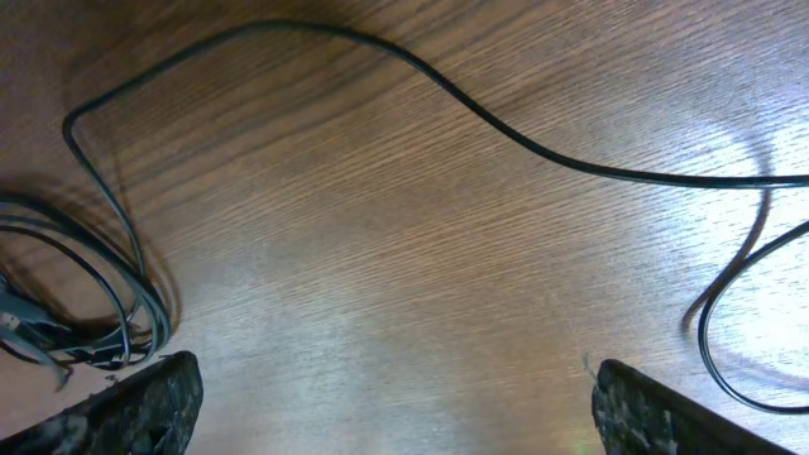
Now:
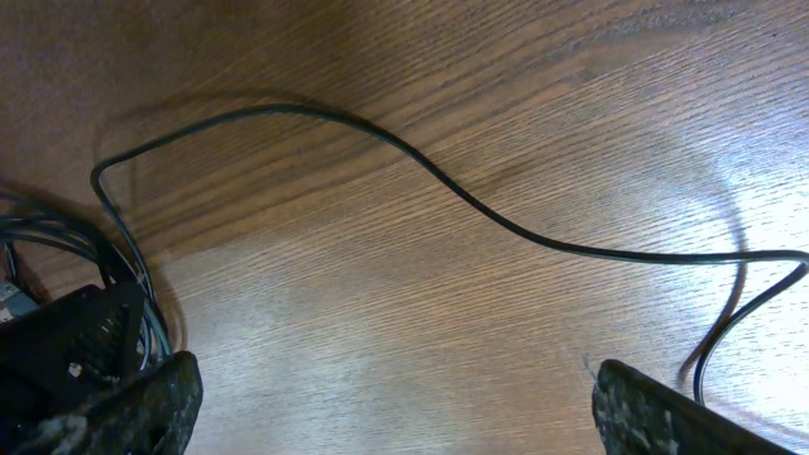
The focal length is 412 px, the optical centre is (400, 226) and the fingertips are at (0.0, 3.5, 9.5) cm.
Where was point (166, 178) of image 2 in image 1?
[127, 129]
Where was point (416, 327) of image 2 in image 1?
[401, 279]
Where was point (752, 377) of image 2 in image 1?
[744, 317]
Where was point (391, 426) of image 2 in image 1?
[380, 382]
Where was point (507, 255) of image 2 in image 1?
[493, 199]
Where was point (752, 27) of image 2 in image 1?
out of view
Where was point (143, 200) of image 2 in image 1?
[108, 153]
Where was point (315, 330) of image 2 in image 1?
[297, 287]
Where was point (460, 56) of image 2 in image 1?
out of view
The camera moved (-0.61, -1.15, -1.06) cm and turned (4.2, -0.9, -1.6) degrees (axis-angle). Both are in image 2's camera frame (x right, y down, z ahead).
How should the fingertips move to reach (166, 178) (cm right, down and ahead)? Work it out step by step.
Same point in image 1: (127, 129)
Lens distortion: small
With the camera's turn undone = (127, 129) rotated by (-4.2, 0.9, 1.6) degrees = (142, 154)
Parallax in x = 142 - 166 = -24 px
Pixels from centre = 142 - 400 = -258 px
Depth = (focal length * move right - pixels from centre * move ahead) / parallax = (412 * (-0.61) - (-258) * (-1.06)) / (-24) = (-251.32 - 273.48) / (-24) = -524.8 / (-24) = 21.9 cm
Right of the camera: about -12.7 cm
Down from the camera: about -2.6 cm
Offset = (right, down, depth) - fingertips = (-12.7, -2.6, 21.9) - (0.0, 3.5, 9.5) = (-12.7, -6.1, 12.4) cm
Between the fingers? no
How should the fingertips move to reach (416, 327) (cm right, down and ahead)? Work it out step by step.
Same point in image 1: (401, 279)
Lens distortion: small
With the camera's turn undone = (401, 279) rotated by (-4.2, 0.9, 1.6) degrees = (406, 310)
Parallax in y = 310 - 327 = -17 px
Pixels from centre = 310 - 226 = 84 px
Depth = (focal length * move down - pixels from centre * move ahead) / parallax = (412 * (-1.15) - 84 * (-1.06)) / (-17) = (-473.8 - (-89.04)) / (-17) = -384.76 / (-17) = 22.6 cm
Right of the camera = (x - centre x) * depth / focal length = (416 - 400) * 22.6 / 412 = 0.9 cm
Down from the camera = (y - centre y) * depth / focal length = (327 - 226) * 22.6 / 412 = 5.5 cm
Offset = (right, down, depth) - fingertips = (0.9, 5.5, 22.6) - (0.0, 3.5, 9.5) = (0.9, 2.0, 13.1) cm
Between the fingers? no
